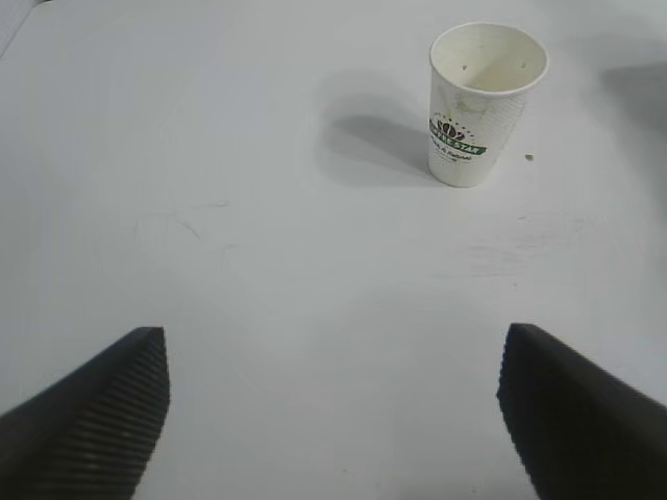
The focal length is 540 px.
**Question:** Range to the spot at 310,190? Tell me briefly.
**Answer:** 48.7 cm.

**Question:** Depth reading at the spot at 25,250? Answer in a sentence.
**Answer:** The depth is 45.3 cm.

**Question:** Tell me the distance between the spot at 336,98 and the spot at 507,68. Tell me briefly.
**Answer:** Around 18.9 cm.

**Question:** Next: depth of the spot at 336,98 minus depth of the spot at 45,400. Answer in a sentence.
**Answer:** The spot at 336,98 is 47.0 cm farther back.

